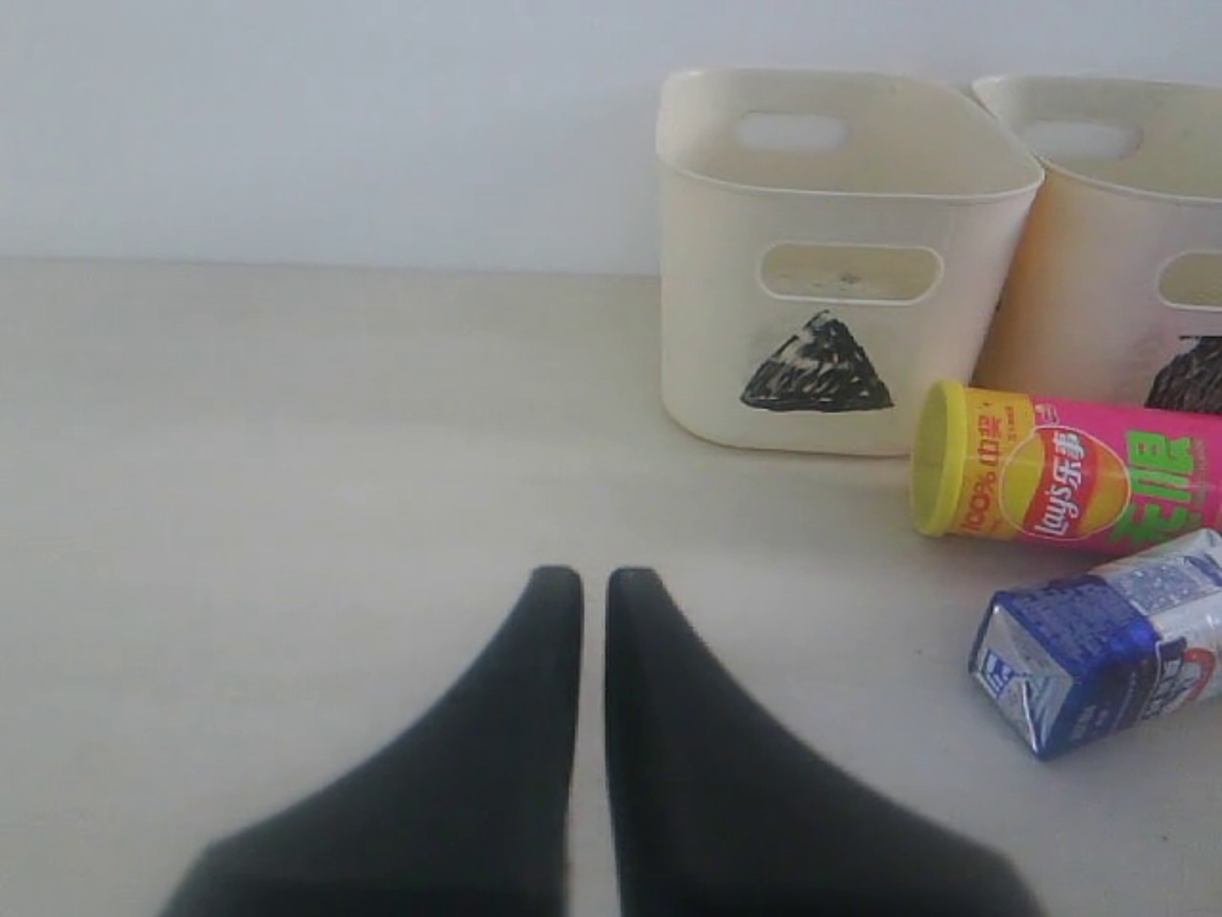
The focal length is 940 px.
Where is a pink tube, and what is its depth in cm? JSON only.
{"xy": [1070, 470], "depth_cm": 38.9}
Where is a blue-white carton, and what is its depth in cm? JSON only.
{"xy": [1110, 642], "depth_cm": 31.1}
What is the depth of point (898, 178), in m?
0.62
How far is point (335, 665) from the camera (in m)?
0.36
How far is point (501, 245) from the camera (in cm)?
68.1
